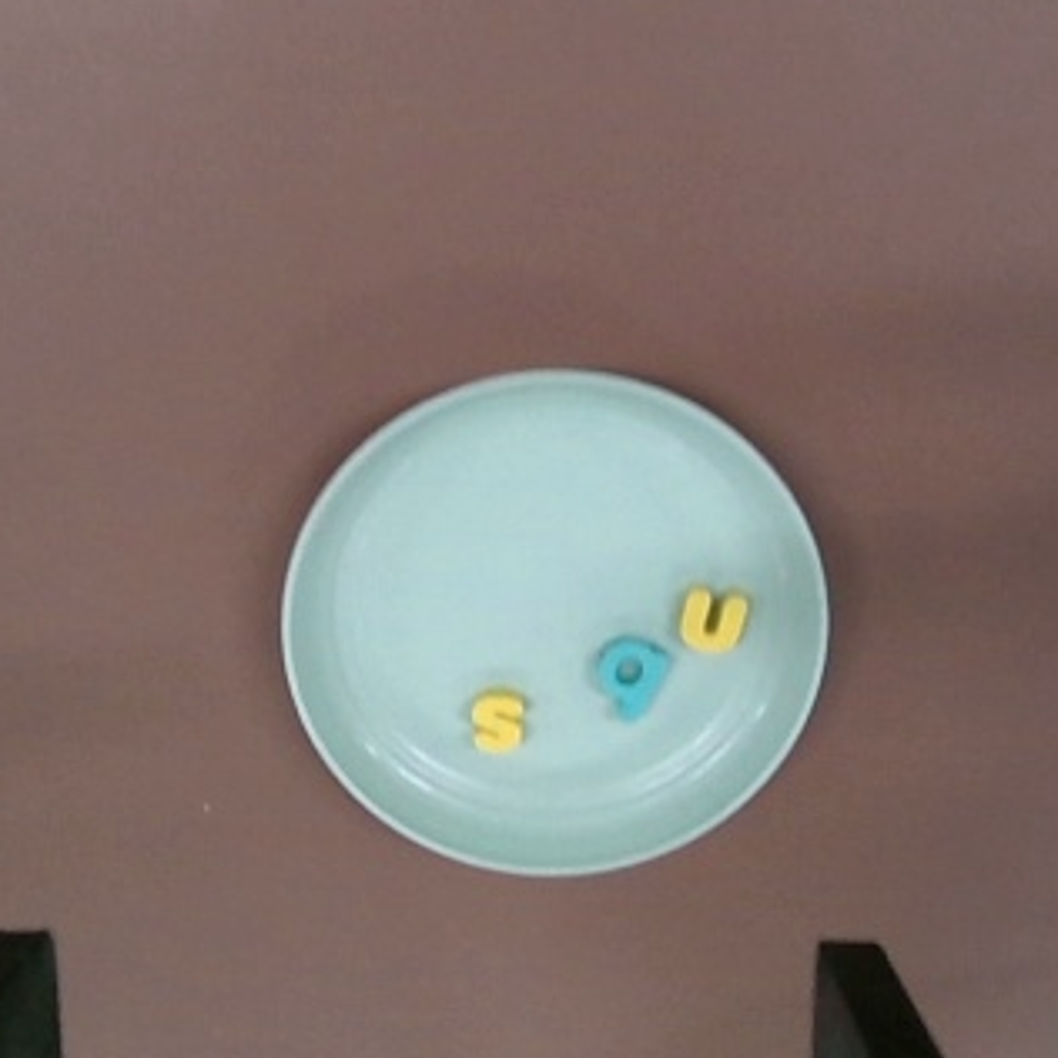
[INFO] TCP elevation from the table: 12.5 inches.
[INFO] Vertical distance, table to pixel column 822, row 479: 0.0 inches.
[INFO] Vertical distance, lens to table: 17.9 inches.
